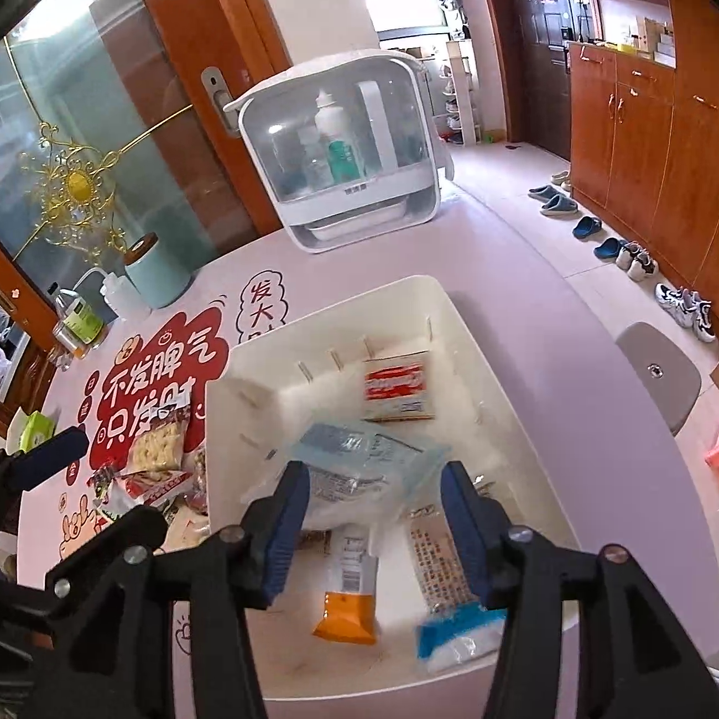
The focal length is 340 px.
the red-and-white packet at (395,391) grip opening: 6.4 cm
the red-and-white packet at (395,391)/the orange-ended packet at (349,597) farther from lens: the red-and-white packet
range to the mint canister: 51.6 cm
